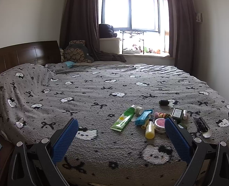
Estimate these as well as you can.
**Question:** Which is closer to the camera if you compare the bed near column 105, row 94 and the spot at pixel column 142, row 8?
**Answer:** The bed near column 105, row 94

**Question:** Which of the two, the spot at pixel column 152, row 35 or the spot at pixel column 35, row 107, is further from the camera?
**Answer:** The spot at pixel column 152, row 35

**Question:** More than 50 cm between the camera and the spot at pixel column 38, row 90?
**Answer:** Yep

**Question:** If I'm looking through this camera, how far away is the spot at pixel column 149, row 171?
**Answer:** 22.8 cm

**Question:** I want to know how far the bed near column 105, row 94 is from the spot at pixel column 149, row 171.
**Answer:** 49.8 cm

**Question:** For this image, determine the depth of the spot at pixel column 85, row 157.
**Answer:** 26.9 cm

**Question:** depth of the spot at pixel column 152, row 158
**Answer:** 25.1 cm

